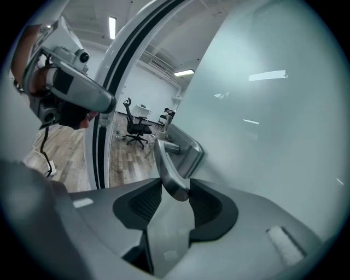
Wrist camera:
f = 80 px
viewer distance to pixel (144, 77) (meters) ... 3.44
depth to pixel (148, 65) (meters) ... 3.06
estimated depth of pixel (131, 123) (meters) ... 1.84
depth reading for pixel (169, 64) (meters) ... 3.14
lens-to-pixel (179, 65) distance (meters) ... 3.05
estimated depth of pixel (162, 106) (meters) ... 4.51
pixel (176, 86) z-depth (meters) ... 4.28
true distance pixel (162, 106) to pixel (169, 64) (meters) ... 2.23
